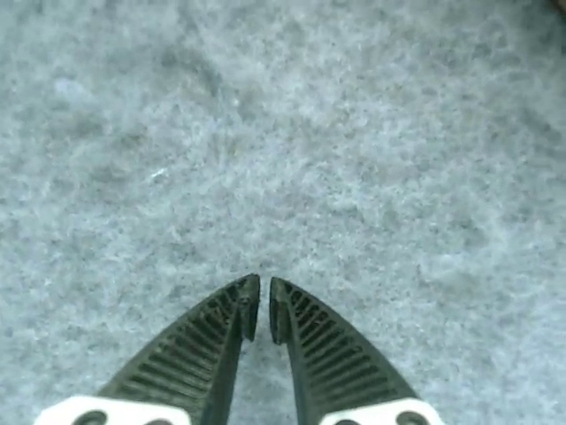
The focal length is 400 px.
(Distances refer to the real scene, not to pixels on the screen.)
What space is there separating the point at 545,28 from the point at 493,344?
103 mm

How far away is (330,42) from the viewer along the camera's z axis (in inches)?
5.33

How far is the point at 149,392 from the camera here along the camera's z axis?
0.08 meters

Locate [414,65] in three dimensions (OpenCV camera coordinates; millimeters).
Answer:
(40, -49, 133)

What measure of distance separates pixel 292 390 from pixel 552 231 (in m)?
0.10

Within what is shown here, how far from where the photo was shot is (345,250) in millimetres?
130

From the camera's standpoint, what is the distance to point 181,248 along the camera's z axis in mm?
135

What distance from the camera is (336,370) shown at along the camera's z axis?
0.09 metres

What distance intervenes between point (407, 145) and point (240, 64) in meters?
0.06

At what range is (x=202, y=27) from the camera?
0.14 metres

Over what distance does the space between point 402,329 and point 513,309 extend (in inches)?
1.36

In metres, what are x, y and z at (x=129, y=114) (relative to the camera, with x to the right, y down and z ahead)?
(-0.058, -0.034, 0.140)

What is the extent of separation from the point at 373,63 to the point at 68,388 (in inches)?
5.87

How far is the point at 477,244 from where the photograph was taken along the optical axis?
0.13 meters

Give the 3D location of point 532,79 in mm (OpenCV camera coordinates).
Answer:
(77, -43, 129)

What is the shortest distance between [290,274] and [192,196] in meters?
0.04

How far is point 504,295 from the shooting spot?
12.5 cm

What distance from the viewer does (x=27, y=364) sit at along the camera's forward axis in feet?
0.44
